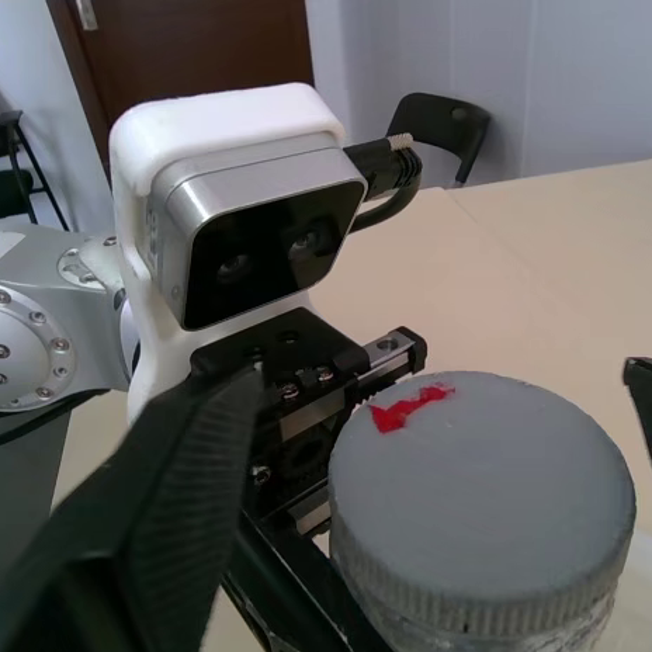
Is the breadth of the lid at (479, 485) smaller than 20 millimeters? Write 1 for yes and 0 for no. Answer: 0
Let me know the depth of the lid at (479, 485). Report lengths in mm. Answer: 80
